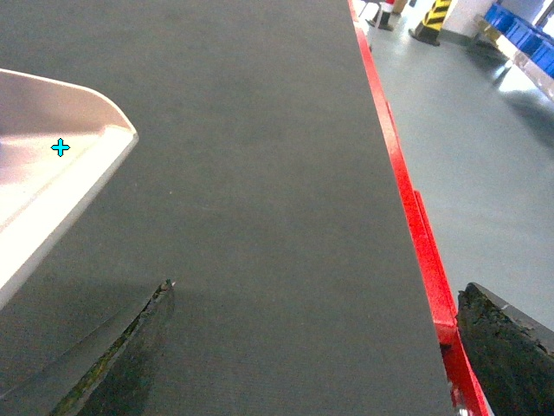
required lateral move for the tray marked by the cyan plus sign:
Left.
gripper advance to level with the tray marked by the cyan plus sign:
5.7 inches.
